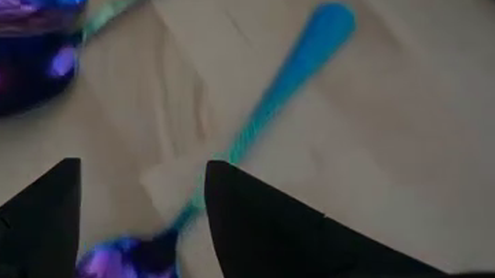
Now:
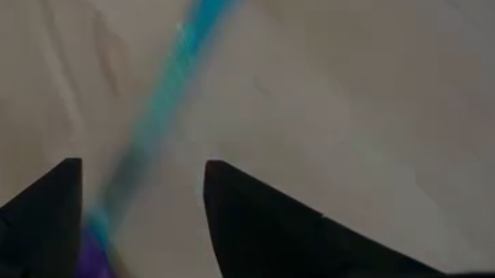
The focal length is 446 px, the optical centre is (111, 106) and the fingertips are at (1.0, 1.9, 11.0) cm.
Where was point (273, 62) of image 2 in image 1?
[329, 137]
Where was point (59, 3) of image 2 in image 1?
[170, 66]
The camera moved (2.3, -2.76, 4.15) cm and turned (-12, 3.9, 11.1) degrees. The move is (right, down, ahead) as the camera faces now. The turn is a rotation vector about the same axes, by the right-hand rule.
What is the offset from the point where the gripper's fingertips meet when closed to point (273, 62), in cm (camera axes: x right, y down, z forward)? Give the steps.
Match in image 1: (329, 137)
Lens distortion: small
Corrected for the turn = (329, 137) rotated by (12, -3.9, -11.1) degrees = (289, 5)
Disparity in y = 5 - 62 = -57 px
Pixels from centre = 5 - 106 = -101 px
Depth = (focal length · move down - pixels from centre · move ahead) / disparity = (446 · (-2.76) - (-101) · 4.15) / (-57) = (-1230.96 - (-419.15)) / (-57) = -811.81 / (-57) = 14.2 cm
Right of the camera = (x - centre x) · depth / focal length = (273 - 111) · 14.2 / 446 = 5.2 cm
Down from the camera = (y - centre y) · depth / focal length = (62 - 106) · 14.2 / 446 = -1.4 cm
From the fingertips = (right, down, depth) - fingertips = (5.2, -1.4, 14.2) - (1.0, 1.9, 11.0) = (4.2, -3.3, 3.2) cm
Would the fingertips close on that exact spot? no
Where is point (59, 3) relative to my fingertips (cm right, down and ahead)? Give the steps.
Match in image 1: (170, 66)
Lens distortion: small
Corrected for the turn = (170, 66) rotated by (12, -3.9, -11.1) degrees = (123, -39)
Disparity in x = 123 - 59 = 64 px
Pixels from centre = 123 - 111 = 12 px
Depth = (focal length · move right - pixels from centre · move ahead) / disparity = (446 · 2.3 - 12 · 4.15) / 64 = (1025.8 - 49.8) / 64 = 976 / 64 = 15.2 cm
Right of the camera = (x - centre x) · depth / focal length = (59 - 111) · 15.2 / 446 = -1.8 cm
Down from the camera = (y - centre y) · depth / focal length = (3 - 106) · 15.2 / 446 = -3.5 cm
From the fingertips = (right, down, depth) - fingertips = (-1.8, -3.5, 15.2) - (1.0, 1.9, 11.0) = (-2.8, -5.4, 4.2) cm
Would the fingertips close on that exact spot? no
